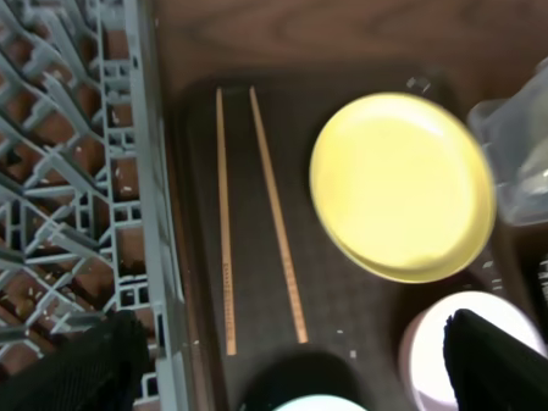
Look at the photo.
- If the image were mistakenly rotated a full 360 degrees, which side of centre would the dish rack at (31, 106) land on, right or left?
(A) left (B) right
- (A) left
- To bring the yellow plate at (402, 183) to the middle of the view, should the image content be dragged right or left?
(A) left (B) right
- (A) left
- Cropping away the half of the image with the yellow plate at (402, 183), which half would be kept, left or right?
(A) left (B) right
- (A) left
